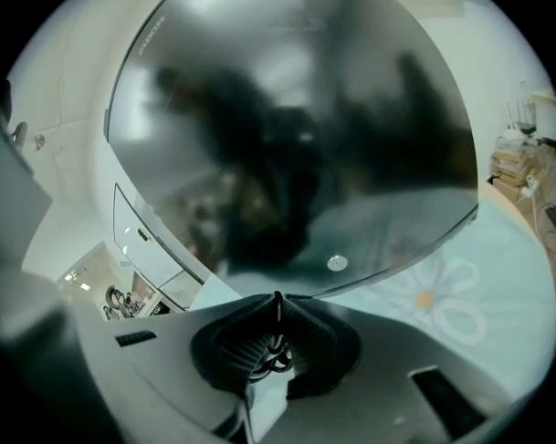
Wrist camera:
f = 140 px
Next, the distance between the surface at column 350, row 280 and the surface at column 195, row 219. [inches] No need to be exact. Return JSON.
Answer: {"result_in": 8}
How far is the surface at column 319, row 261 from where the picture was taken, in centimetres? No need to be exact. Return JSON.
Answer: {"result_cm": 14}
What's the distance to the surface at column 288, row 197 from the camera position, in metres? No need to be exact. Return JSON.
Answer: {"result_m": 0.11}
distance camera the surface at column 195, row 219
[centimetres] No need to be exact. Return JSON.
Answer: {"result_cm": 16}
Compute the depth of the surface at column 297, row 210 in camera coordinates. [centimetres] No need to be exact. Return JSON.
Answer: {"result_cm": 12}
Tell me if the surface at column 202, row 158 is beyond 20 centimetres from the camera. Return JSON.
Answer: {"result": false}
